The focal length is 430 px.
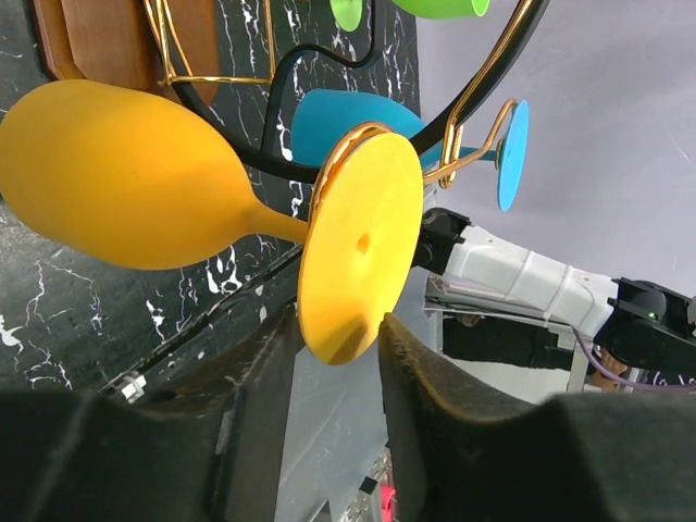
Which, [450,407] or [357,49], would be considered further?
[357,49]

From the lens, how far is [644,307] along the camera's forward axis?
0.463m

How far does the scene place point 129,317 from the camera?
339 mm

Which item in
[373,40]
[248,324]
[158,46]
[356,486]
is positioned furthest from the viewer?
[356,486]

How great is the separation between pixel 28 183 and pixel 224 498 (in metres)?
0.164

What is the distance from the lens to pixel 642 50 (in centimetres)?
58.5

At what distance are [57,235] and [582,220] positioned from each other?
2.539 feet

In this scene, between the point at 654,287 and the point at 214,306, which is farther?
the point at 654,287

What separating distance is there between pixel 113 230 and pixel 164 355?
242 millimetres

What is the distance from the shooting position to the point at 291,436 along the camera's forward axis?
1.861 feet

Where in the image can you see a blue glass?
[337,120]

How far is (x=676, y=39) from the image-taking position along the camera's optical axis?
562 millimetres

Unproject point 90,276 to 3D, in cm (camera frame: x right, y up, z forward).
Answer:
(-18.2, -0.9, 30.8)

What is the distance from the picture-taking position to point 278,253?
1.598ft

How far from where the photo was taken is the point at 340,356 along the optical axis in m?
0.135

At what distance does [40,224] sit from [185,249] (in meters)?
0.072

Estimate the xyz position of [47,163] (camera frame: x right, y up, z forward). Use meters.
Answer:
(-0.111, 0.038, 0.160)

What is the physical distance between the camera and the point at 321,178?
0.108m

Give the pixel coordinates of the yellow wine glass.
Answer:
(129, 181)
